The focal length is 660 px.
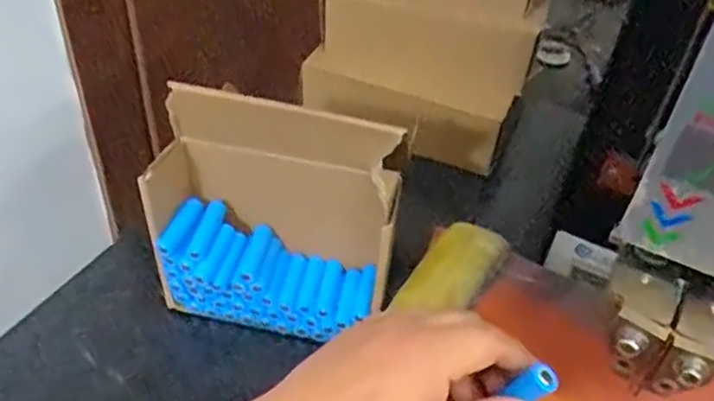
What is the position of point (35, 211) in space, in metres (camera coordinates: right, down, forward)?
(-0.449, 0.015, 0.926)

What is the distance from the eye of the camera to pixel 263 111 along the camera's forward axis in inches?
16.69

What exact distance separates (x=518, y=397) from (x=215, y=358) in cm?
31.6

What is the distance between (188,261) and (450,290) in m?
0.184

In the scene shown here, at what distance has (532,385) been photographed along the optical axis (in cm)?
31.7

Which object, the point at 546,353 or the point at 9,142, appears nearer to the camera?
the point at 546,353

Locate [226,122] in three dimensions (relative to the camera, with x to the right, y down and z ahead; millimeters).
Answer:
(-86, -52, 439)

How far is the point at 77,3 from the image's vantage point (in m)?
0.655

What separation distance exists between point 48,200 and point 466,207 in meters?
0.599

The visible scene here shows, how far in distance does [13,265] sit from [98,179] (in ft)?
0.657

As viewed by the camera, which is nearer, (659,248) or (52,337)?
(659,248)

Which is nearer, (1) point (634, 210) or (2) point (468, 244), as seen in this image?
(1) point (634, 210)

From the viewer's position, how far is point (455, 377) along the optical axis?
30.6cm

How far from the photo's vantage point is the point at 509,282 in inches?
16.28

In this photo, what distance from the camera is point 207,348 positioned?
55.5cm

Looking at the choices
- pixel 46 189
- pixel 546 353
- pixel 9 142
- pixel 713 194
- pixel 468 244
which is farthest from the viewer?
pixel 46 189

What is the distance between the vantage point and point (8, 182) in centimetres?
82.4

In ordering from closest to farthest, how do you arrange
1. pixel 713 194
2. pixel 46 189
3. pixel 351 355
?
pixel 713 194
pixel 351 355
pixel 46 189

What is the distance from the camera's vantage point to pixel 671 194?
261 mm

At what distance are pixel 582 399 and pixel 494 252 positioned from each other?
0.347 feet

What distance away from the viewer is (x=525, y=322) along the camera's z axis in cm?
39.4

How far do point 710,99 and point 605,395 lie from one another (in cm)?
19.2

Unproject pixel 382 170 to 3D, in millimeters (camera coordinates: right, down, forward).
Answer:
(17, -20, 446)
